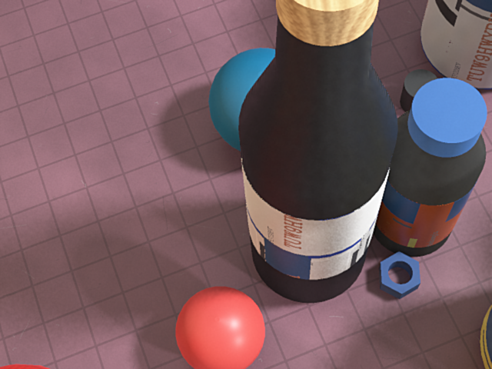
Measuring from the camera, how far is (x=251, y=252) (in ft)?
1.459

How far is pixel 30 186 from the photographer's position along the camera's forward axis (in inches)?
18.50

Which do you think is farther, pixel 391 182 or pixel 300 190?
pixel 391 182

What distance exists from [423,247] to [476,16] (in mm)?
118

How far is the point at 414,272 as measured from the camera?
430 mm

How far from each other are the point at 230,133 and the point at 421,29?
5.31 inches

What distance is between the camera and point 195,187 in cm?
46.5

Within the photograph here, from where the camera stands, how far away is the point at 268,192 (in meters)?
0.324

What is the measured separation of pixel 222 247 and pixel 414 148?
13.3 cm

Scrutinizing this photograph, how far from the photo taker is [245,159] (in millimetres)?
323

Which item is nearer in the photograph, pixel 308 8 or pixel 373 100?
pixel 308 8

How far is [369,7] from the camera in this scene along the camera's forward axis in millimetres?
238

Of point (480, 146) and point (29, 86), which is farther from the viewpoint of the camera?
point (29, 86)

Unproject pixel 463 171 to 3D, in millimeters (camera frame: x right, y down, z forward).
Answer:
(92, -5, 363)

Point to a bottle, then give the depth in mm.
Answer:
[316, 149], 293 mm

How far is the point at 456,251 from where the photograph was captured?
444 millimetres

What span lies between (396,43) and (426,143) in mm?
164

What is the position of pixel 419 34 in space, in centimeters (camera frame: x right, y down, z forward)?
(10.1, -8.7, 49.9)
